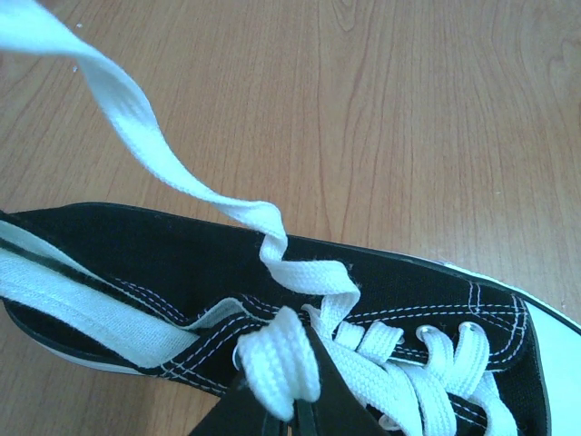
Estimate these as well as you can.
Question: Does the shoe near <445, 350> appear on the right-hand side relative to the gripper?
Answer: Yep.

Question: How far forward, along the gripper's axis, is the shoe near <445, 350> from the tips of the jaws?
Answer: ~0.019 m.

